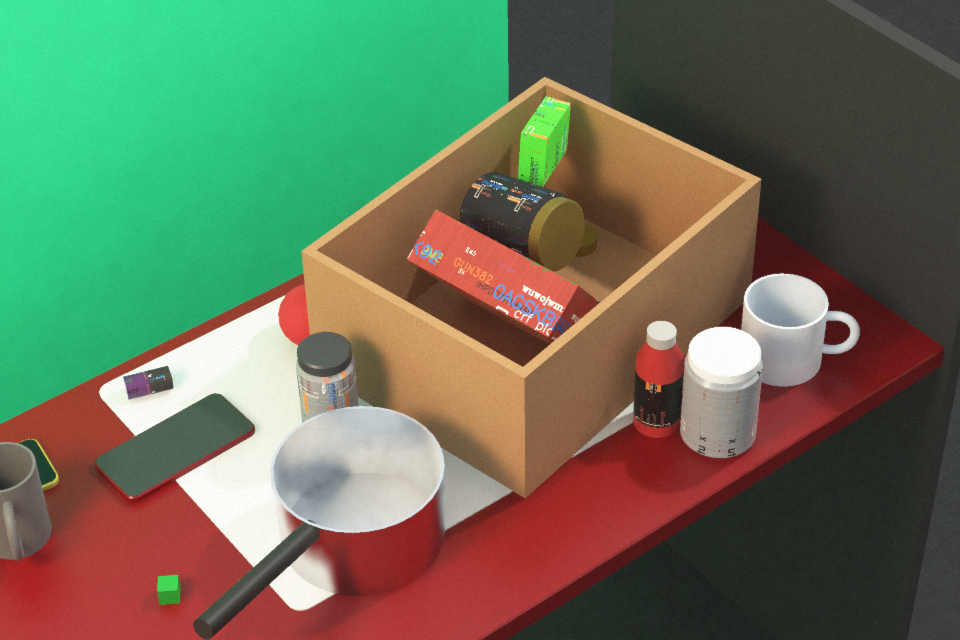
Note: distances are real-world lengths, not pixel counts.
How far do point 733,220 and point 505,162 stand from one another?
0.294m

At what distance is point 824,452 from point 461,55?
0.706m

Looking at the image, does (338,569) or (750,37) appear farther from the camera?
(750,37)

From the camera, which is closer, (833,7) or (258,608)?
(258,608)

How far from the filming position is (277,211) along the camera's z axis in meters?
2.614

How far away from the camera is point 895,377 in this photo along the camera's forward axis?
86.19 inches

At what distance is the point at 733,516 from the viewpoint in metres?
2.741

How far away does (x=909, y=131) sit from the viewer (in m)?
2.115

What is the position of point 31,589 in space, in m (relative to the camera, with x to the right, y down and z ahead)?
(-0.441, 0.265, 1.989)

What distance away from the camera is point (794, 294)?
7.231 ft

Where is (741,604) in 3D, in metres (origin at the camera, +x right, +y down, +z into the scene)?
(0.365, 0.398, 2.827)

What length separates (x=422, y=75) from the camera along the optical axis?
8.692ft

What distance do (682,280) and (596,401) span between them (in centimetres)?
16.0

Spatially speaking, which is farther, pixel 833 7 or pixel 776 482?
pixel 776 482

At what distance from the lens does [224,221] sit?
256.3 cm

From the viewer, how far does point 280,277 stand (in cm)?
268.5

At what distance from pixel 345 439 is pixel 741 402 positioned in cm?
40.3
